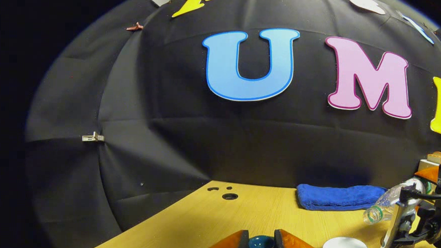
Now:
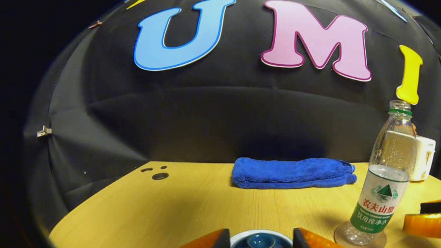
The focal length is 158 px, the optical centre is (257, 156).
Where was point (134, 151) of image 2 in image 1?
[197, 169]
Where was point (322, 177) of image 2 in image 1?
[370, 201]
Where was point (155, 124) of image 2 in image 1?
[226, 148]
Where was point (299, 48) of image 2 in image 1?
[357, 91]
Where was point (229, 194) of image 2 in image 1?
[299, 215]
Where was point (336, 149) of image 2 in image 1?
[378, 178]
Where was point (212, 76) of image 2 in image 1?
[286, 113]
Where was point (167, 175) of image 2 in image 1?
[236, 195]
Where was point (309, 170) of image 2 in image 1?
[359, 195]
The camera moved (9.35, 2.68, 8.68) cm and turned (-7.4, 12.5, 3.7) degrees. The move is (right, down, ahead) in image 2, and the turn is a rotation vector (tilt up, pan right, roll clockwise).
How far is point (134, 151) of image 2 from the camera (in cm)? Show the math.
In image 1: (197, 169)
Lens distortion: too large to triangulate
Depth by eye: about 46.7 cm
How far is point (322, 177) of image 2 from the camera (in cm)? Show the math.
In image 1: (370, 201)
Lens distortion: too large to triangulate
Depth by eye: about 38.1 cm
